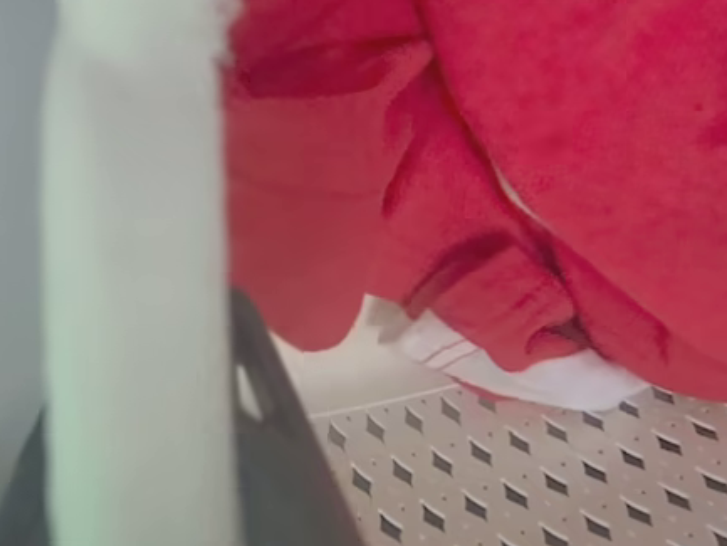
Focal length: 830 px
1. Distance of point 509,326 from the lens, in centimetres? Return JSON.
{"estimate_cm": 23.3}
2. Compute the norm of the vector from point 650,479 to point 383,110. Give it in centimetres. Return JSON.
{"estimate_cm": 13.6}
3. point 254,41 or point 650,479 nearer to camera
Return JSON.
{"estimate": "point 254,41"}
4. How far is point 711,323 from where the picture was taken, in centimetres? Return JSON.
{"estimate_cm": 23.2}
